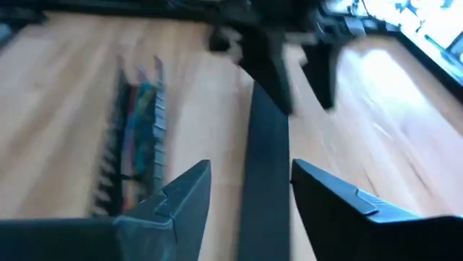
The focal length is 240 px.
Q: Shift needed to aim at the black strip at pixel (264, 225), excluding any forward motion?
A: 19 mm to the right; 106 mm down.
Q: How far forward is the black strip at pixel (264, 225), measured from the fingertips along where the gripper points?
A: 80 mm.
